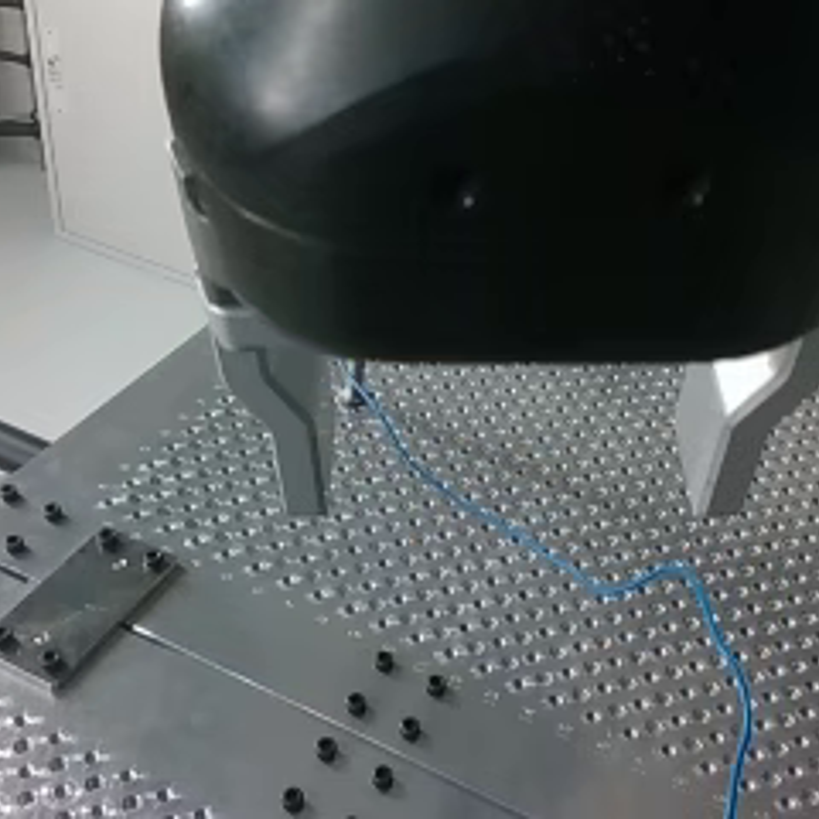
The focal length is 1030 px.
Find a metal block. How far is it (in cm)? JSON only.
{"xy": [49, 636], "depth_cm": 52.0}
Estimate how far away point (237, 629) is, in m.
0.545
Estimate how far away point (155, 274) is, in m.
2.031
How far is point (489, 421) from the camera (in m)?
0.710
